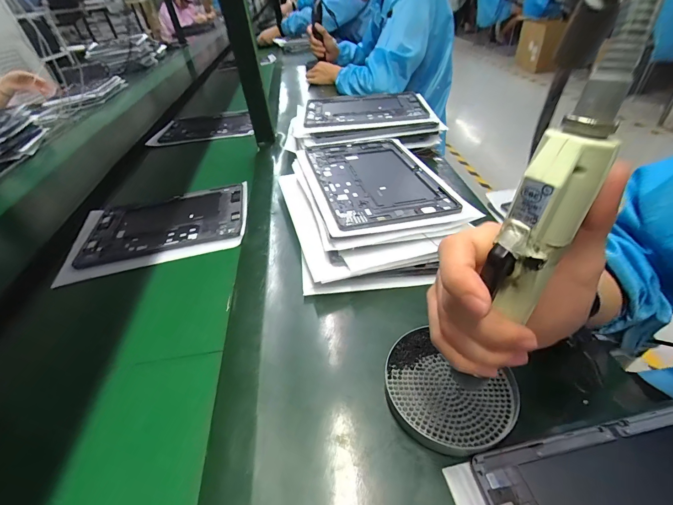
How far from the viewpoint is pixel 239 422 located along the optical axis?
0.28m

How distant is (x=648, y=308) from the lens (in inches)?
11.70

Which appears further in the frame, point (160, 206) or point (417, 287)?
point (160, 206)

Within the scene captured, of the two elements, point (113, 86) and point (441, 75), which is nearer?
point (441, 75)

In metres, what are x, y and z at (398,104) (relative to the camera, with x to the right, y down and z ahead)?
(0.135, -0.320, 0.701)

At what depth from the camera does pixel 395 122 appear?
0.64 m

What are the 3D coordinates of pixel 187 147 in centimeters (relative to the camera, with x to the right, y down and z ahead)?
(-37.9, -26.8, 82.0)

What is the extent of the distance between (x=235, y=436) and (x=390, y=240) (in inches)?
10.38

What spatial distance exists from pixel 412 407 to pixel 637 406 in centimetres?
19.7

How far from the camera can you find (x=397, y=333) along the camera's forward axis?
35.5 cm

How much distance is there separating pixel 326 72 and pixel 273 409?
1.09m

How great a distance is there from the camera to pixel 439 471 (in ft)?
0.84

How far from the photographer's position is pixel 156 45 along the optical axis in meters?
1.84

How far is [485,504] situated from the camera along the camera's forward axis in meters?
0.24

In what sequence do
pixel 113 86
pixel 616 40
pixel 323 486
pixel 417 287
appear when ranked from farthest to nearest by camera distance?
pixel 113 86 → pixel 417 287 → pixel 323 486 → pixel 616 40

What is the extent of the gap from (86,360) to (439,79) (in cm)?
121.1

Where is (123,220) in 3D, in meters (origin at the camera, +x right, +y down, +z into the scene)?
(-0.373, -0.056, 0.565)

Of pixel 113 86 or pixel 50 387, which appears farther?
pixel 113 86

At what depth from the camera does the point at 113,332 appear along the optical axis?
686 millimetres

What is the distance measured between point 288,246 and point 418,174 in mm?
232

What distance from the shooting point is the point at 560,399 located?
28.7 cm

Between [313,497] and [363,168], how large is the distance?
0.43 m

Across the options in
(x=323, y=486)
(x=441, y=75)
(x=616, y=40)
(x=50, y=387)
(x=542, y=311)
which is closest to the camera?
(x=616, y=40)
